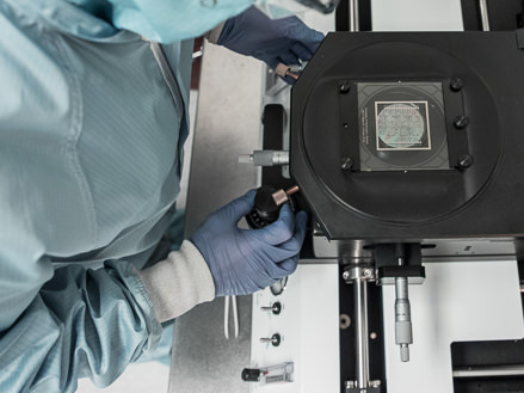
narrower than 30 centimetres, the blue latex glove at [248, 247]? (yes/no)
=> Yes.
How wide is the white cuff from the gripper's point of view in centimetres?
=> 7.3 centimetres
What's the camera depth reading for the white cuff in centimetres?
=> Its depth is about 113.1 centimetres.
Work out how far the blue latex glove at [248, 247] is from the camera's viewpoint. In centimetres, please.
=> Maybe 113.9 centimetres.
